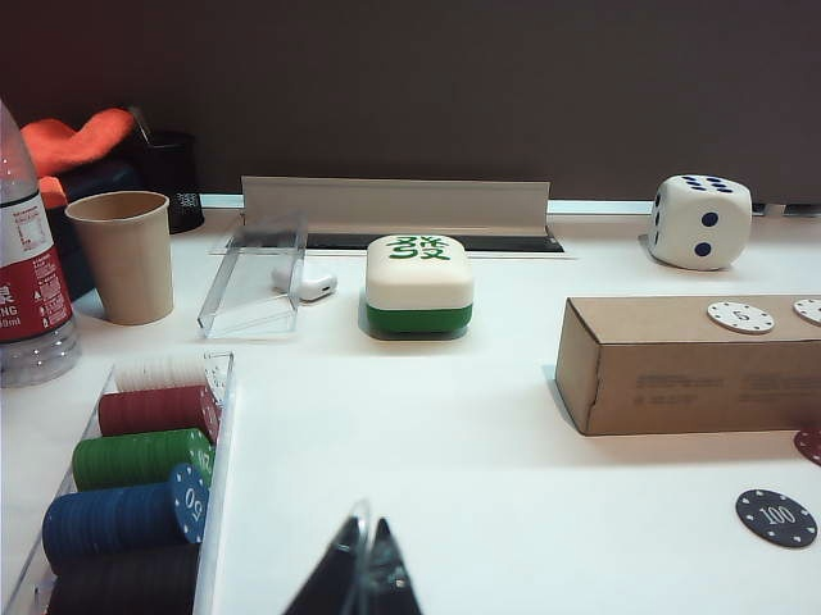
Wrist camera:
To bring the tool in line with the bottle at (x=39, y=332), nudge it left.
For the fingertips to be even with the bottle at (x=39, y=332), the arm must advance 26.6 centimetres.
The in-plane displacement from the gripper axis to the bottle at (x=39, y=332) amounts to 24.7 centimetres left and 12.3 centimetres down.
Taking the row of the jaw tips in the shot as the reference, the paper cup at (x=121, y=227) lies above it.
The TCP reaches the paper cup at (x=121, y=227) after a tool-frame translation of 21.7 centimetres left, 7.8 centimetres down and 34.3 centimetres forward.
